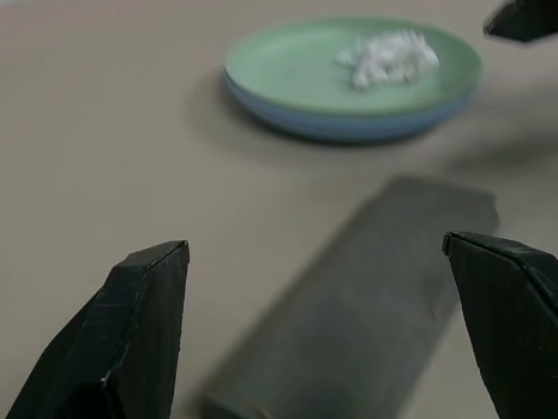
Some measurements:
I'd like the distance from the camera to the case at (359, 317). Along the camera's viewing axis, the case at (359, 317) is 0.194 metres out.
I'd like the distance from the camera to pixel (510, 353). Along the camera's viewing axis, pixel (510, 353) is 0.079 metres out.
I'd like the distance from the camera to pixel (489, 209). Along the camera's viewing axis, pixel (489, 209) is 0.255 metres out.
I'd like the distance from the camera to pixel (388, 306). Along the camera's viewing axis, pixel (388, 306) is 0.199 metres out.
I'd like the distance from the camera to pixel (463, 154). Along the camera's viewing axis, pixel (463, 154) is 0.298 metres out.
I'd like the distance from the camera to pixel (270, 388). Along the camera's viewing axis, pixel (270, 388) is 0.165 metres out.
